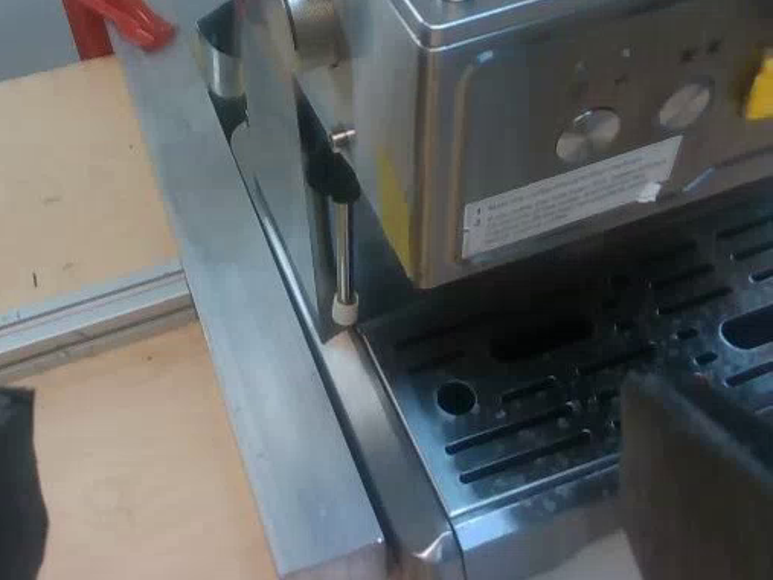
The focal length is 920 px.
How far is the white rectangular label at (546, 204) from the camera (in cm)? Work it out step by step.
Real size: about 6.8 cm
Edge pixels: (463, 230), (672, 166)
Size in pixels = sqrt((672 - 463)^2 + (230 - 166)^2) = 219 px
Depth = focal length * real size / size in pixels = 920 * 6.8 / 219 = 28.6 cm
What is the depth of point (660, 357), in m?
0.459
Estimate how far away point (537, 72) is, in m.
0.230
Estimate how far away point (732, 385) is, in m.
0.448
